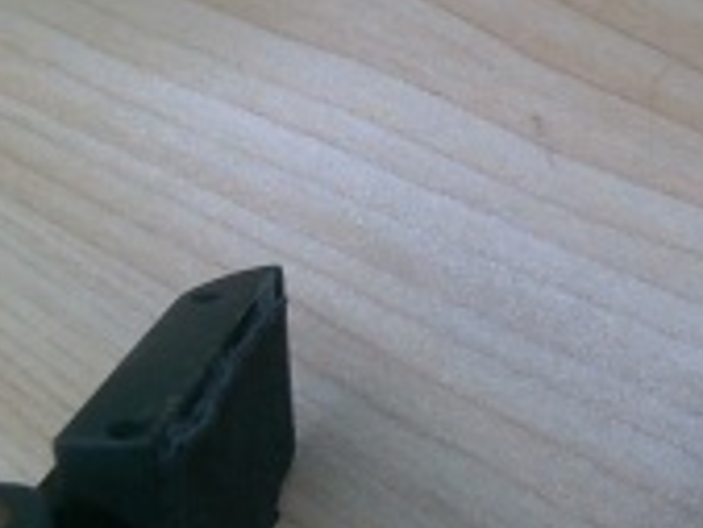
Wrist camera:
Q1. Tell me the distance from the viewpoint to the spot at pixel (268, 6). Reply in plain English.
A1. It's roughly 14.7 centimeters from the lens.

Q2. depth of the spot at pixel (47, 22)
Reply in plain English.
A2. Maybe 15.0 centimeters.

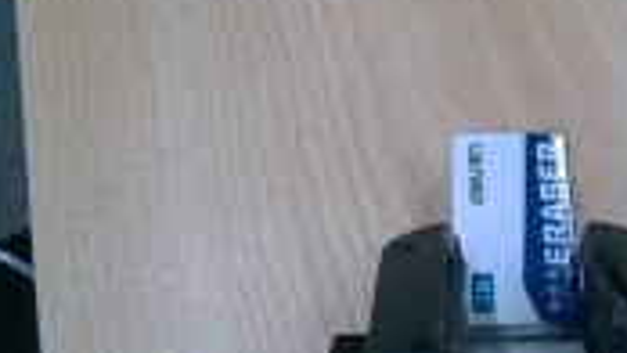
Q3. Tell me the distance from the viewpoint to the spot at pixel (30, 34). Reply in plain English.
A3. It's roughly 15.5 centimeters from the lens.

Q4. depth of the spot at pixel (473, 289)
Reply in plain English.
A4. Maybe 8.7 centimeters.

